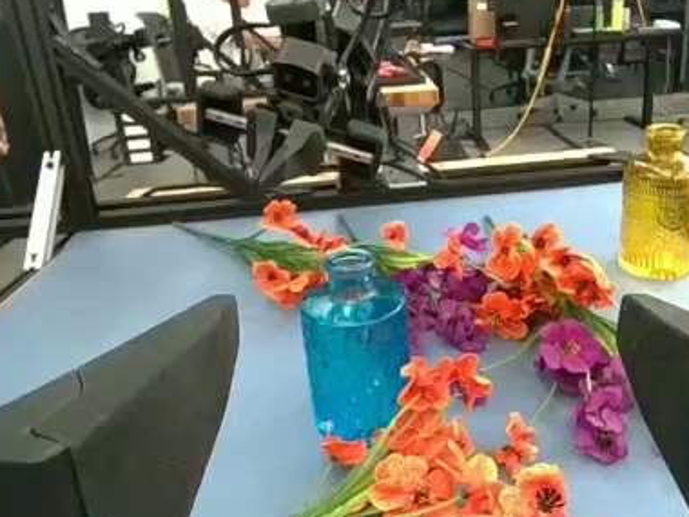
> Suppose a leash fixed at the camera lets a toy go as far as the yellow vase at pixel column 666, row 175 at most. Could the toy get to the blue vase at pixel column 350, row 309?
yes
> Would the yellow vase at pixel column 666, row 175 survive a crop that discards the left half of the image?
yes
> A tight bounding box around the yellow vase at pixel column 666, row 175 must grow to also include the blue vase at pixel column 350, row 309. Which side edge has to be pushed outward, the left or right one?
left
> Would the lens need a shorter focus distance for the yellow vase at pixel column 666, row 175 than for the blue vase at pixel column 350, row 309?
no
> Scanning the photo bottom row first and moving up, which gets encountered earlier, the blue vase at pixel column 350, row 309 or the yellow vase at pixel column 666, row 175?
the blue vase
